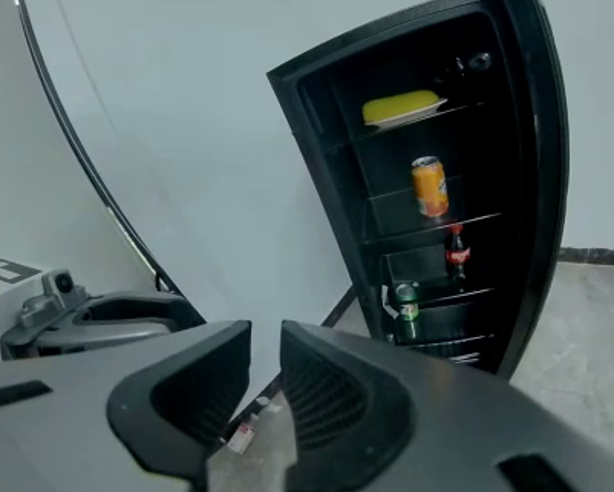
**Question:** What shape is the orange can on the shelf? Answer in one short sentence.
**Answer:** It is a cylinder.

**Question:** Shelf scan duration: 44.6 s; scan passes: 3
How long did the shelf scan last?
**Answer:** 44.6 s

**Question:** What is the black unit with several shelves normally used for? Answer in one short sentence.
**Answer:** It is used for storing or displaying items.

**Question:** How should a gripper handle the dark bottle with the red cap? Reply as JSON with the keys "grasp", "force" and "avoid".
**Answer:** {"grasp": "around the middle of the body", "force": "gentle but firm", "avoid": "shaking it or knocking nearby items"}

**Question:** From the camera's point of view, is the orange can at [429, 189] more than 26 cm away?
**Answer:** Yes.

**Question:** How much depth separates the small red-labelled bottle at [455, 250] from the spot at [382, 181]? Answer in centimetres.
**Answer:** 13.5

